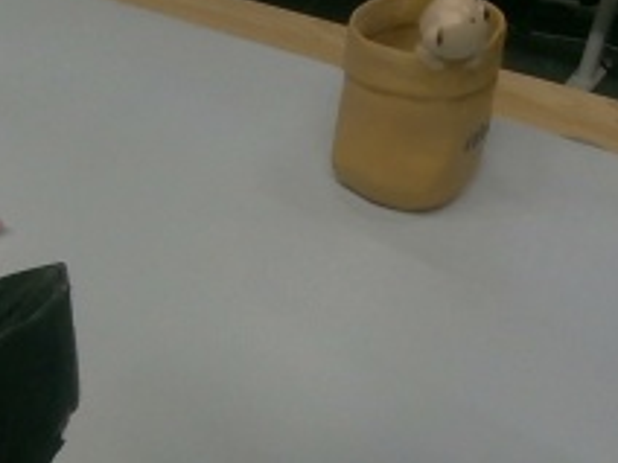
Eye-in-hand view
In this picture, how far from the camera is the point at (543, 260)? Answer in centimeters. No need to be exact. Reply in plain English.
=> The camera is separated from the point at (543, 260) by 28 cm.
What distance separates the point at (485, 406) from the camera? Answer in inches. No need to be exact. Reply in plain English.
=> The estimated depth of the point at (485, 406) from the camera is 9 in.
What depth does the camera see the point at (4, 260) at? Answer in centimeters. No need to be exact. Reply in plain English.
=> The depth of the point at (4, 260) is 28 cm.
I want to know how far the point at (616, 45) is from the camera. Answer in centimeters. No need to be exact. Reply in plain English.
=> Along the camera's viewing axis, the point at (616, 45) is 181 cm out.
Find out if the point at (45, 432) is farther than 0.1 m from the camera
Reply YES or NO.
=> NO
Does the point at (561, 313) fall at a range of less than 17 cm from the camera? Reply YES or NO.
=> NO
